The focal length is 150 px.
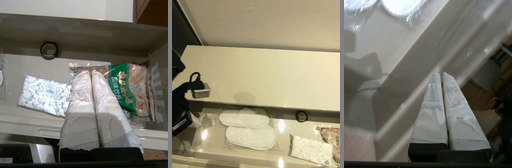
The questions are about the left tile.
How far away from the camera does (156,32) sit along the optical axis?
0.402m

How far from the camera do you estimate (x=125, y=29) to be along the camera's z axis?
0.401 m

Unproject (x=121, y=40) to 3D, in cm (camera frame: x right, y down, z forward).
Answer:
(11.5, -13.4, 46.9)

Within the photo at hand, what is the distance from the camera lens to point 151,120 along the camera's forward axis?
445 mm

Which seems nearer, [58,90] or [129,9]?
[129,9]

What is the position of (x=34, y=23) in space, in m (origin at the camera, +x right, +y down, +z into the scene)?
(-0.134, -0.164, 0.401)

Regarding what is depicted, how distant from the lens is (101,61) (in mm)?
537

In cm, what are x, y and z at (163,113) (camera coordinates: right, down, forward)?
(21.3, 8.0, 41.0)

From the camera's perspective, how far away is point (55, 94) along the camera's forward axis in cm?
46.6

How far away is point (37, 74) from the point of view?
0.522m

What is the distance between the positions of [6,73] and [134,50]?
1.503 feet

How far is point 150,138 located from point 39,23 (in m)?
0.383

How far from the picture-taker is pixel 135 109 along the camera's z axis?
1.454 ft

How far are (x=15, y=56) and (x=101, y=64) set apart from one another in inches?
12.22

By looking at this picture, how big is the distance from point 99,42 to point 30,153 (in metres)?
0.502

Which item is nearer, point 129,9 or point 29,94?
point 129,9

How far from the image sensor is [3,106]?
49.3cm

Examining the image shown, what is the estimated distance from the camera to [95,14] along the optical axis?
13.68 inches

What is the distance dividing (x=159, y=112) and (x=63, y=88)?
0.934 feet

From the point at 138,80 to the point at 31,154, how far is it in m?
0.494

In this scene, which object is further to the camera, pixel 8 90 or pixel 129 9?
pixel 8 90
